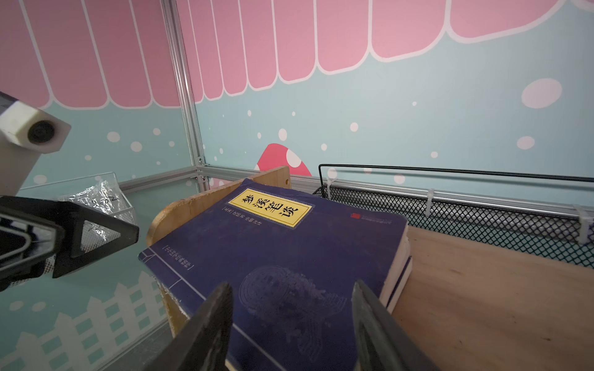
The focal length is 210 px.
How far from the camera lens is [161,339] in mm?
601

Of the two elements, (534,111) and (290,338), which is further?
(534,111)

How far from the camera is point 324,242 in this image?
164 mm

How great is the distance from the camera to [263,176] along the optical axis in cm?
29.0

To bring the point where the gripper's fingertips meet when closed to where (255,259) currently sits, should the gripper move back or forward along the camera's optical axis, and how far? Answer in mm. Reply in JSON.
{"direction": "forward", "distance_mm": 63}

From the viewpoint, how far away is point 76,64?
1.691 feet

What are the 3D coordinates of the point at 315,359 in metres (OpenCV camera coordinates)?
(0.011, 0.077, 0.094)

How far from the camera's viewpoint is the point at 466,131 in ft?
0.964

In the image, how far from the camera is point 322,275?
13.6 centimetres

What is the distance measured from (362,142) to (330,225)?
25.4 centimetres

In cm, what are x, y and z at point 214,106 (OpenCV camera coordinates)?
(-24.3, -21.2, 65.3)

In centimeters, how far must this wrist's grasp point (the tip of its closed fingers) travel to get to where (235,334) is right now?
4.2

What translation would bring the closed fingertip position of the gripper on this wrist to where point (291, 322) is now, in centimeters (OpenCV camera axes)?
(0.1, 2.2, 1.7)

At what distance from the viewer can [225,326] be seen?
0.297ft

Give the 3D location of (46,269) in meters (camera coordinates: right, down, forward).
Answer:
(-0.235, 0.082, 0.198)

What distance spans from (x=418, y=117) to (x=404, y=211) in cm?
14.2

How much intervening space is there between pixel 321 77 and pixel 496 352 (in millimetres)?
413

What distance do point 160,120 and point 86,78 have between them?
0.594ft

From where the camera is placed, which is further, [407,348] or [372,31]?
[372,31]

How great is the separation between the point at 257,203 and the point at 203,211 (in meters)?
0.059

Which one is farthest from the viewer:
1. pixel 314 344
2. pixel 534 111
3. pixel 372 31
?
pixel 372 31

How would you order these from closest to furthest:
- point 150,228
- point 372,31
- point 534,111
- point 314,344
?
point 314,344, point 150,228, point 534,111, point 372,31

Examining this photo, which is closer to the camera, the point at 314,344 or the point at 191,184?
the point at 314,344

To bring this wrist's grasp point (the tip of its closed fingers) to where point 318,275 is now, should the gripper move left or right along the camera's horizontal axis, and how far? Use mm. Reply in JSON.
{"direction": "right", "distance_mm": 19}

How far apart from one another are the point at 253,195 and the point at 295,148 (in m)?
0.274

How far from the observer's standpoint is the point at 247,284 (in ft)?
0.453

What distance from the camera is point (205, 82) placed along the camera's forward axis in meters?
0.651
